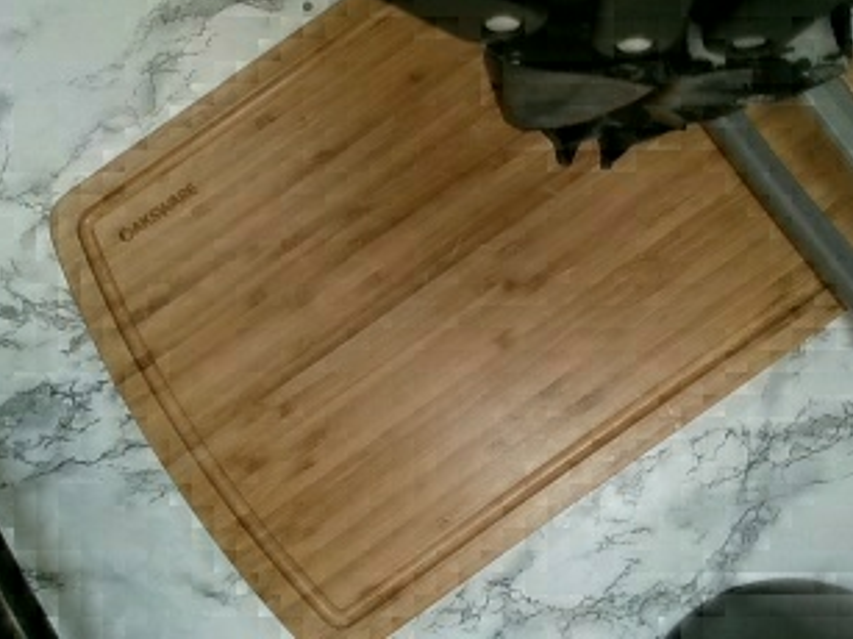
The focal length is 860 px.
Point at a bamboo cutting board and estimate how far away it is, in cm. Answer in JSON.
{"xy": [415, 320], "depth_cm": 45.3}
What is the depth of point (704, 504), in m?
0.446
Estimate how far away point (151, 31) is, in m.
0.495
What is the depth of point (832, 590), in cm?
43.4
